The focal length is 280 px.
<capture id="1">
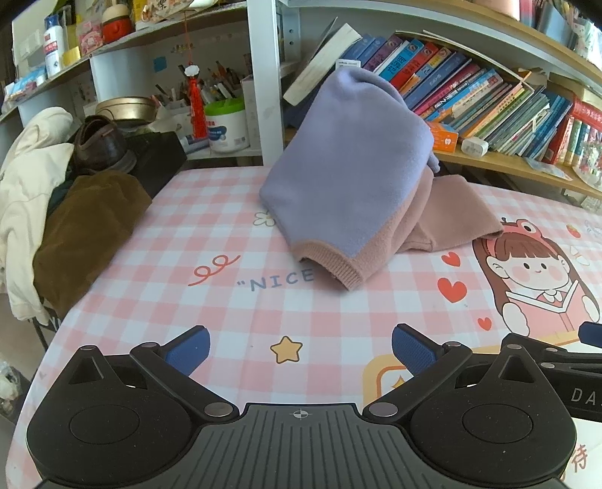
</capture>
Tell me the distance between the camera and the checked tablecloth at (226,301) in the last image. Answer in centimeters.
25.8
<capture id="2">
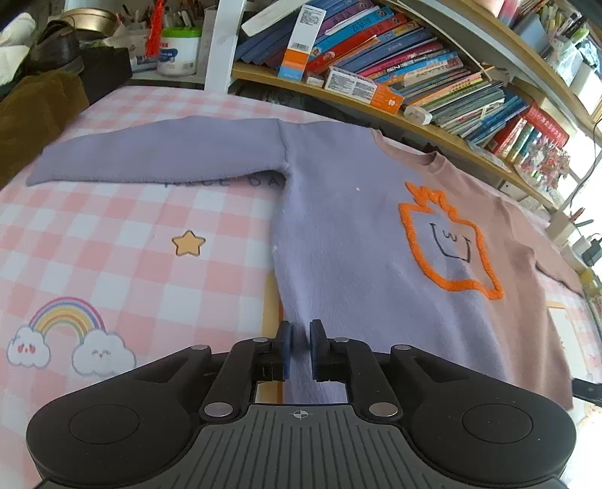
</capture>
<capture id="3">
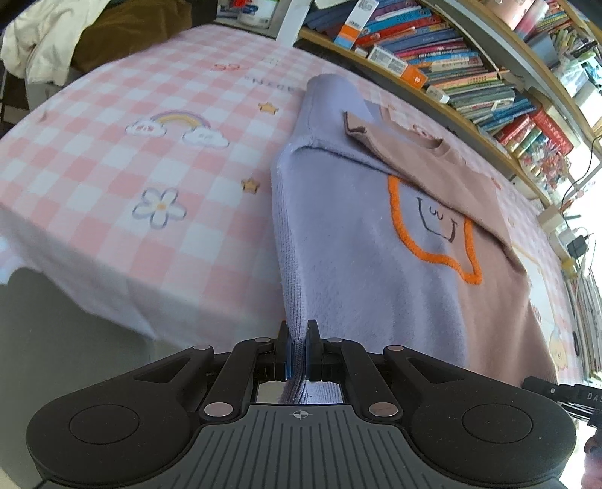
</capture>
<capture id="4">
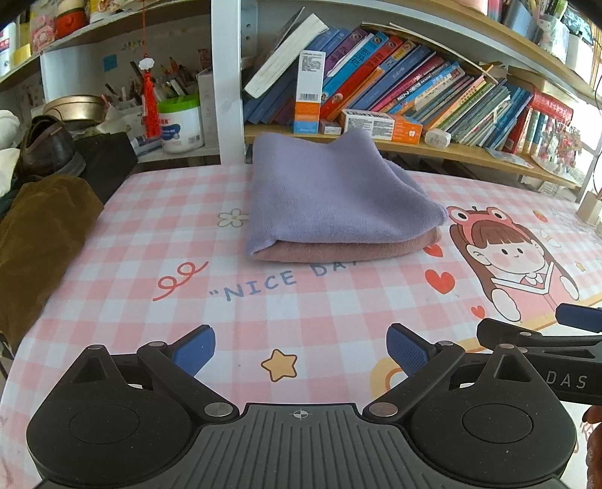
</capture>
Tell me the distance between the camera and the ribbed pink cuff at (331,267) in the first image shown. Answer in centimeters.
24.9
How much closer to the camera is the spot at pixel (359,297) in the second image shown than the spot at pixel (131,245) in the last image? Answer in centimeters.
7.2
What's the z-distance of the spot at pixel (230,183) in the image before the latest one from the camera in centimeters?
21.9
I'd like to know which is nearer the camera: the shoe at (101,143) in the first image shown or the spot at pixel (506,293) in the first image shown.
spot at pixel (506,293) in the first image shown
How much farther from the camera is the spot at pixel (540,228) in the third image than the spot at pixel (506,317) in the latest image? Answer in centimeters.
33.5
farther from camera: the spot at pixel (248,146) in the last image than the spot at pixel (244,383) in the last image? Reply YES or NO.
YES
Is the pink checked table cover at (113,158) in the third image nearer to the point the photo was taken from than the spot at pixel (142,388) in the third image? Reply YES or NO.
NO
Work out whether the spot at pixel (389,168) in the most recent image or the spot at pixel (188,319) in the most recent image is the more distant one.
spot at pixel (389,168) in the most recent image
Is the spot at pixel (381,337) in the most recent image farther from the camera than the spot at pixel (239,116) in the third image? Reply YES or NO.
NO
